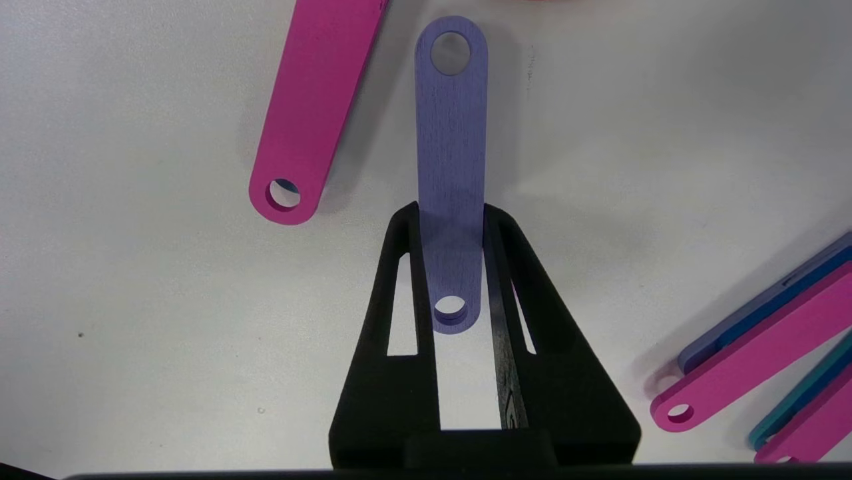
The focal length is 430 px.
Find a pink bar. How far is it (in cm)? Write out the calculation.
Pixel: (335, 24)
Opposite edges: (273, 90), (347, 116)
Size in the image = sqrt((347 - 273)^2 + (116 - 90)^2) = 78 px
Actual size ≈ 2.0 cm
Distance = focal length * actual size / size in the image = 430 * 2.0 / 78 = 11.0 cm
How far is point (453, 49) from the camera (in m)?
0.115
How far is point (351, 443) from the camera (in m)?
0.066
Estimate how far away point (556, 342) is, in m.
0.084
